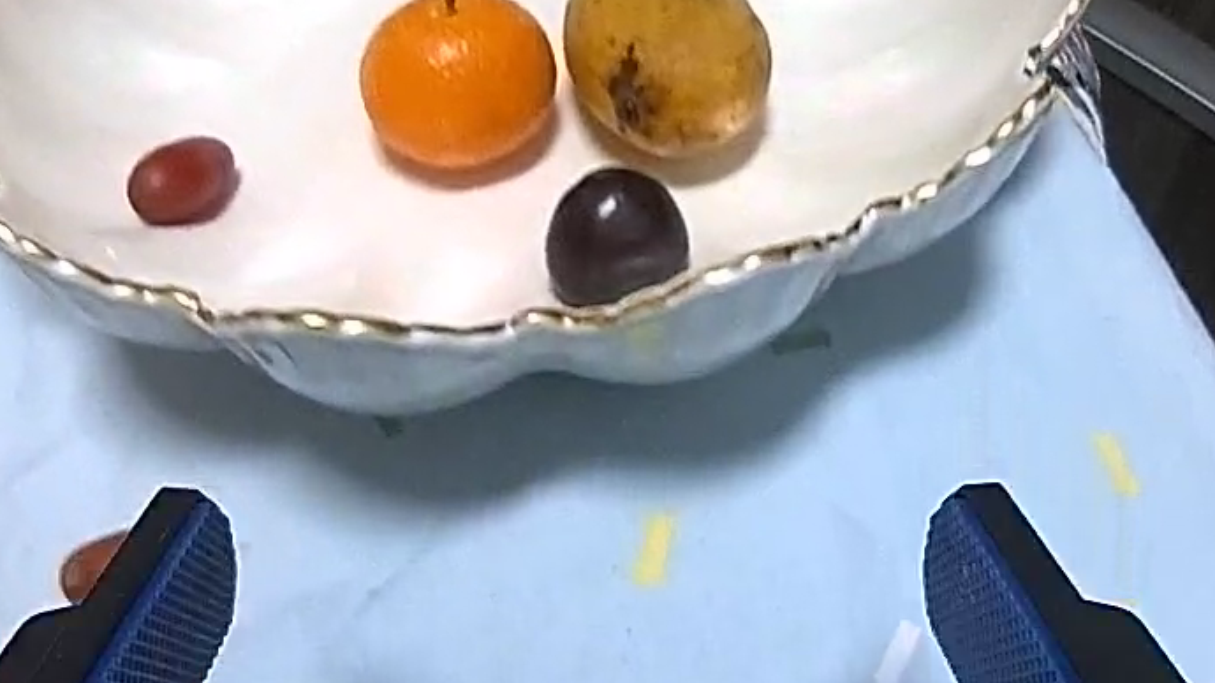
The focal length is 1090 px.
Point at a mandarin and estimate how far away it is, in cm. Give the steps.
Position in the image: (462, 78)
Endpoints: (366, 115), (552, 53)
Size in pixels = √((552 - 366)² + (115 - 53)²) = 196 px
Actual size ≈ 4.5 cm
Depth = focal length × actual size / size in pixels = 1090 × 4.5 / 196 = 25.0 cm
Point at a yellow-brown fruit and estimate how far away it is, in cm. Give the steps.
Position in the image: (666, 44)
Endpoints: (570, 83), (765, 29)
Size in pixels = √((765 - 570)² + (83 - 29)²) = 202 px
Actual size ≈ 4.7 cm
Depth = focal length × actual size / size in pixels = 1090 × 4.7 / 202 = 25.4 cm
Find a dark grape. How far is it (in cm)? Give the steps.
Position in the image: (613, 235)
Endpoints: (546, 252), (682, 218)
Size in pixels = √((682 - 546)² + (252 - 218)²) = 140 px
Actual size ≈ 2.9 cm
Depth = focal length × actual size / size in pixels = 1090 × 2.9 / 140 = 22.6 cm
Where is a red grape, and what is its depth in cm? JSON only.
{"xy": [180, 178], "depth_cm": 24.0}
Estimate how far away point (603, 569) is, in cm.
19.2
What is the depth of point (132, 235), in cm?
23.1
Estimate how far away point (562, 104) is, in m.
0.277
